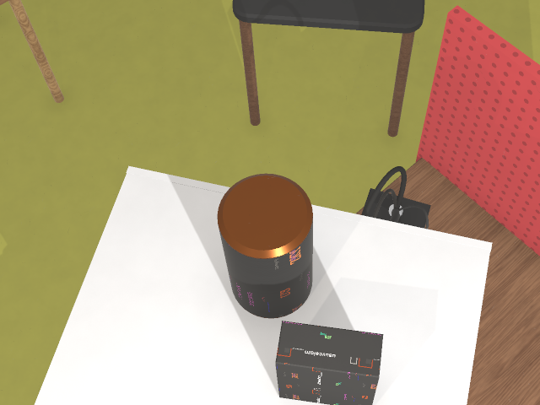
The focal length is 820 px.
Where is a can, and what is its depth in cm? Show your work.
Pixel: (267, 244)
Endpoints: (223, 246), (312, 246)
Size in the image = 312 - 223 = 89 px
Actual size ≈ 6.4 cm
Distance = focal length · actual size / size in the image = 820 · 6.4 / 89 = 59.0 cm
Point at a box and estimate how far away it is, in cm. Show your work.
Pixel: (327, 364)
Endpoints: (275, 358), (379, 372)
Size in the image = √((379 - 275)² + (372 - 358)²) = 105 px
Actual size ≈ 6.9 cm
Distance = focal length · actual size / size in the image = 820 · 6.9 / 105 = 53.9 cm
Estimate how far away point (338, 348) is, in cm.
55.3
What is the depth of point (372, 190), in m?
1.282
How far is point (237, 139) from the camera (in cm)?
226.9
